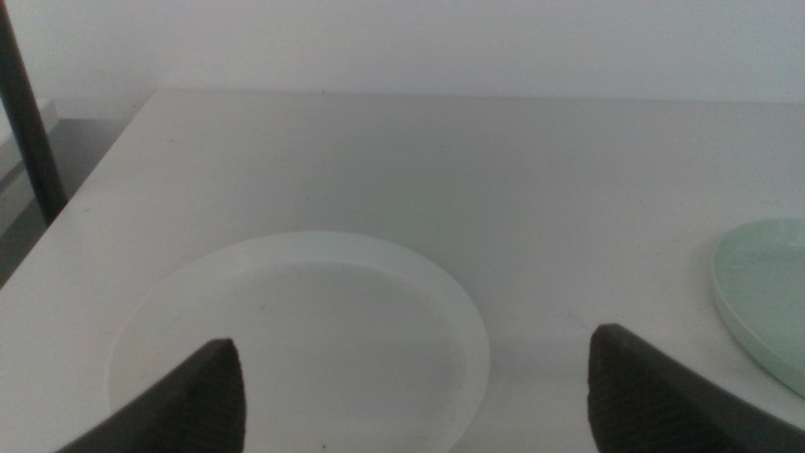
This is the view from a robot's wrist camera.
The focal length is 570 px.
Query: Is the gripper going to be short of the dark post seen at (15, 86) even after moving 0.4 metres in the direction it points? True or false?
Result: false
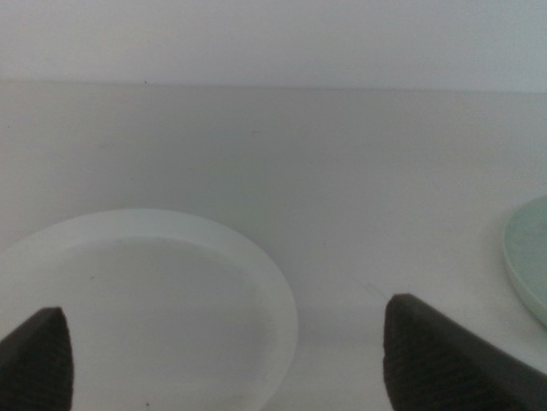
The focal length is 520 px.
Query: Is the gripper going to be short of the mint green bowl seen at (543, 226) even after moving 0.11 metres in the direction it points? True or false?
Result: true
